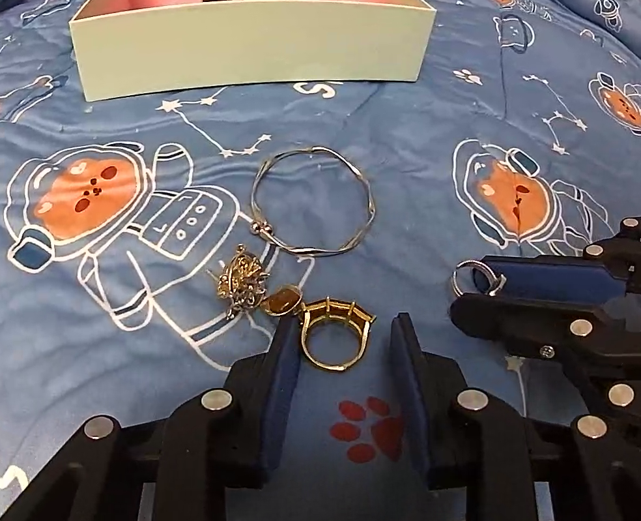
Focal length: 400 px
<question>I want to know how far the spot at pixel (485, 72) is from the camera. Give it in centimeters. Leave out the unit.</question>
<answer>25.6</answer>
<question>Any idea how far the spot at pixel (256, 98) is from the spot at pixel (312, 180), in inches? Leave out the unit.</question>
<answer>2.6</answer>
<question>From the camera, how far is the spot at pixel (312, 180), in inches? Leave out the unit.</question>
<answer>6.4</answer>
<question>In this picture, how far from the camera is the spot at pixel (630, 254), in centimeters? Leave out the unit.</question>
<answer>11.4</answer>
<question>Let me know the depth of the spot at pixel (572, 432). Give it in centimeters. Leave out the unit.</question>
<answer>6.4</answer>
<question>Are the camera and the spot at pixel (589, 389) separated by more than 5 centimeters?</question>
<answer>Yep</answer>
